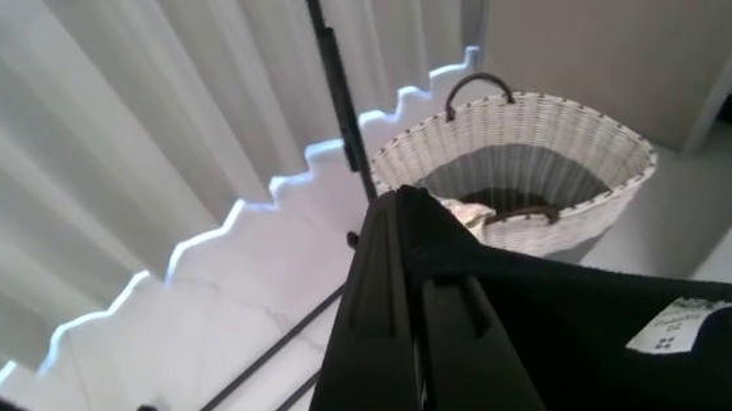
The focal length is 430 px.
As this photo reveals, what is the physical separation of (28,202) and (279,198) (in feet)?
2.280

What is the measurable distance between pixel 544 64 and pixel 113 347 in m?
1.654

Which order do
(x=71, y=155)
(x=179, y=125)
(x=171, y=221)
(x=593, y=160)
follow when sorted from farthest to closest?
(x=171, y=221) > (x=179, y=125) > (x=71, y=155) > (x=593, y=160)

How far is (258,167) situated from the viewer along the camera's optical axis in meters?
1.373

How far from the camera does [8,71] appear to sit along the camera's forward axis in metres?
0.875

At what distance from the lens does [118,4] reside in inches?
36.90

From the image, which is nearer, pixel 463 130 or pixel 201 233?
pixel 463 130

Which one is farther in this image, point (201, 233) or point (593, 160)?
point (201, 233)

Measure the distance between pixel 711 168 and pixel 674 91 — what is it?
262 millimetres

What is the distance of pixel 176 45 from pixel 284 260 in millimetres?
661

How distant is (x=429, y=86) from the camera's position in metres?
1.712

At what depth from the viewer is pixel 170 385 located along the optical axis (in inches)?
43.77

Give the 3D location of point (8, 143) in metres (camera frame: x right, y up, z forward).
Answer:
(-0.781, 0.135, 0.920)

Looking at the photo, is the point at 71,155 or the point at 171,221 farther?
the point at 171,221

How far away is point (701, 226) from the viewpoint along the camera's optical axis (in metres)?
1.138

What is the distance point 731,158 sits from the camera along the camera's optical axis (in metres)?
1.268

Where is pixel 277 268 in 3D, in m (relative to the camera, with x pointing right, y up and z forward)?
(-0.268, -0.195, 1.301)

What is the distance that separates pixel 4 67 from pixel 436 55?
4.452ft

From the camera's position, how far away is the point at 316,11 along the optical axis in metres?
0.649

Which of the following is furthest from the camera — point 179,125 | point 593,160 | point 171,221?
point 171,221

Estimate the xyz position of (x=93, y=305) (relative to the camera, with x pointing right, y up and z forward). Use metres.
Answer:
(-0.811, -0.299, 1.248)

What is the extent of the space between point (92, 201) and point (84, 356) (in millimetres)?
468

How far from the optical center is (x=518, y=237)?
0.754m
